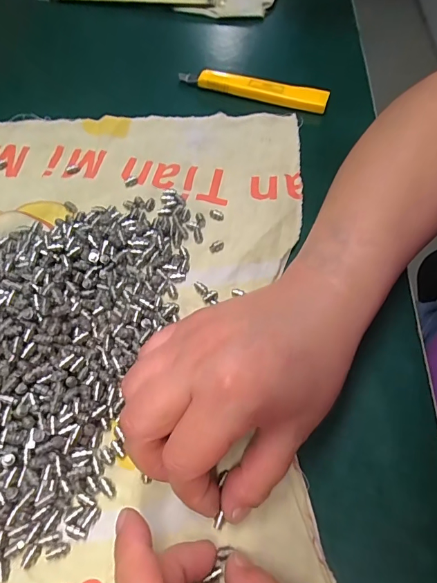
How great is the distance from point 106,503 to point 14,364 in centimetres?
8.8

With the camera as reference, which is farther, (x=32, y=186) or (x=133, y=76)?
(x=133, y=76)

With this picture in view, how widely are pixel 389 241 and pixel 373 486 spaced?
129 millimetres

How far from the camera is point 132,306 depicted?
255 millimetres

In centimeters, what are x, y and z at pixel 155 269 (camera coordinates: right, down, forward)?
(-4.1, -1.5, 26.9)

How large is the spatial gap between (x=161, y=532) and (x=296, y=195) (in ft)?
0.764

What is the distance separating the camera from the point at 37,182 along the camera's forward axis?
1.039ft

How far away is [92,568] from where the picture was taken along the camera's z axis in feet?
0.627

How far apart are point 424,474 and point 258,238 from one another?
0.170 metres

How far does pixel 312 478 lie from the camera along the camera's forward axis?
0.207 m

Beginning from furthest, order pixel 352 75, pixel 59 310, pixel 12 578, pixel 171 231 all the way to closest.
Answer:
1. pixel 352 75
2. pixel 171 231
3. pixel 59 310
4. pixel 12 578

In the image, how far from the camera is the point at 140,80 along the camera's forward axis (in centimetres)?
54.5

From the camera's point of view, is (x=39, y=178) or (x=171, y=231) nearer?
(x=171, y=231)

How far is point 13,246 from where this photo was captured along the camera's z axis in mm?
284

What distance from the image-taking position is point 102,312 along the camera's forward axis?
0.837 ft

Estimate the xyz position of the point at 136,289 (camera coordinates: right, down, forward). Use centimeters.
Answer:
(-5.2, -0.1, 26.1)

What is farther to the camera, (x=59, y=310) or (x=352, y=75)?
(x=352, y=75)

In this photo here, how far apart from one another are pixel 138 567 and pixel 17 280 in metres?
0.178

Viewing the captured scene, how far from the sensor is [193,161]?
0.324 metres

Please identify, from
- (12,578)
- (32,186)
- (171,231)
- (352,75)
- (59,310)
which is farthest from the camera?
(352,75)

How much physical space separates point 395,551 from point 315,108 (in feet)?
1.052

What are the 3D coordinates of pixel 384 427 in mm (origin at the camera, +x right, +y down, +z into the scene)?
(90, 74, 219)

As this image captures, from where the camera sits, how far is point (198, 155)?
32.7 centimetres
